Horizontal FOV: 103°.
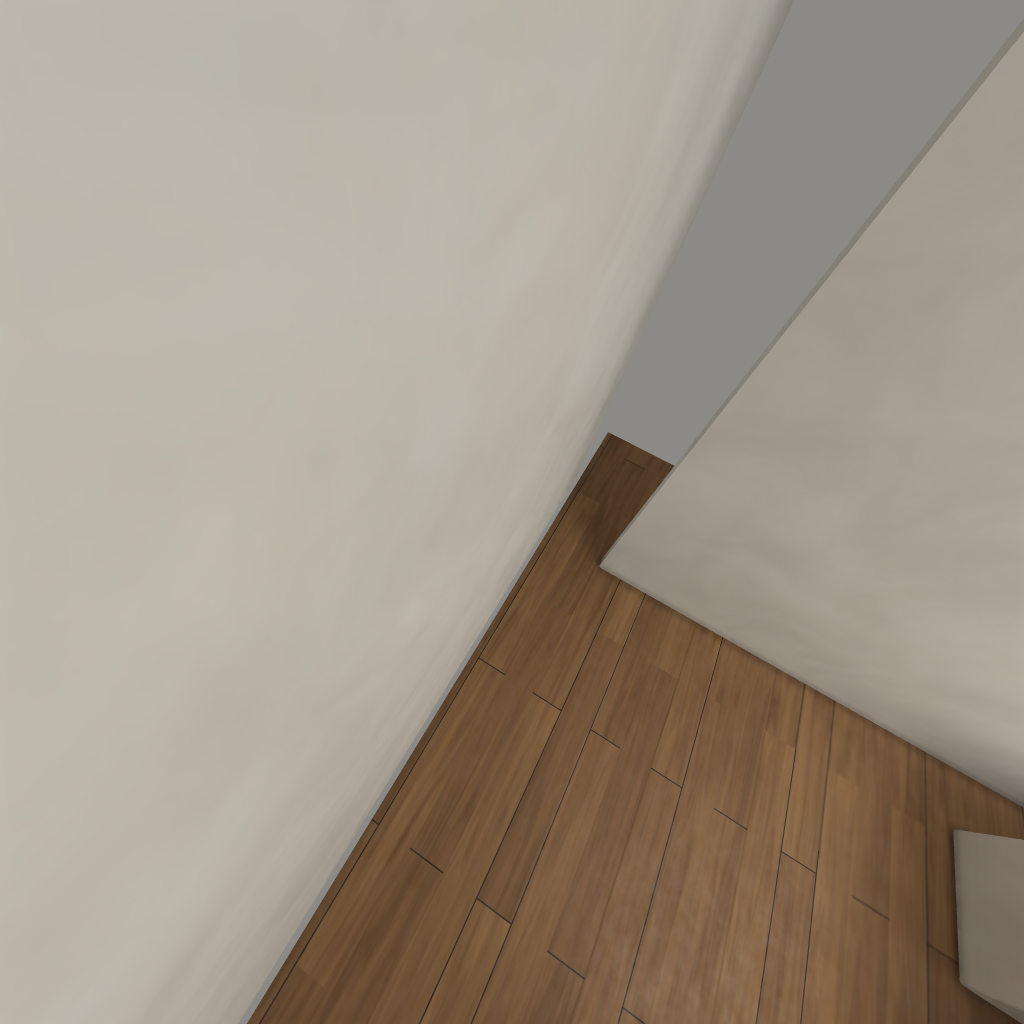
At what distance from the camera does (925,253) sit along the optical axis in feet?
2.25

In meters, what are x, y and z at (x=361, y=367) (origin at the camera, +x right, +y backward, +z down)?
(-0.080, -0.217, -0.077)

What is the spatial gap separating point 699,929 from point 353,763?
1430 millimetres

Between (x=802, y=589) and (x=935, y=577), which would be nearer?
(x=935, y=577)

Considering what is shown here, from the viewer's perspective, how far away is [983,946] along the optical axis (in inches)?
52.98

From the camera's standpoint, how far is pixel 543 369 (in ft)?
1.77

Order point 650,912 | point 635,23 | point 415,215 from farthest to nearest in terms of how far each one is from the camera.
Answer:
point 650,912 > point 635,23 > point 415,215

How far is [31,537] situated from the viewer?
123 millimetres

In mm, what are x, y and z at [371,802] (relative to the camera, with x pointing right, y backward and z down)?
(-450, -1301, 930)

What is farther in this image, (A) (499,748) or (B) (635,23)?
(A) (499,748)

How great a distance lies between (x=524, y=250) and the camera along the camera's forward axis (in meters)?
0.32

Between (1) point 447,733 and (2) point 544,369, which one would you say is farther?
(1) point 447,733

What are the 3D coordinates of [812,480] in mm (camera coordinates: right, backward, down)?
(804, -1088, -84)

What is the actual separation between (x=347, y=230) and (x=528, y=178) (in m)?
0.17

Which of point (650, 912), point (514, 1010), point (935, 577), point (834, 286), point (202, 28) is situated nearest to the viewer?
point (202, 28)

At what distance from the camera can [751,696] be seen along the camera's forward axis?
1749mm

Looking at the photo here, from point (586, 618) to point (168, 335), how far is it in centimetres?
183.8

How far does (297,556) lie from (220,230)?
17.5cm

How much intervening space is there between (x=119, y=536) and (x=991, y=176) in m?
1.08

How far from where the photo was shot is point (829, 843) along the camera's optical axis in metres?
1.51

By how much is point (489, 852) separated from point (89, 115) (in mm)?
1780

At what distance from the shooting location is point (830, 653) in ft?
5.15

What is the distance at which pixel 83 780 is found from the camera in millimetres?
189
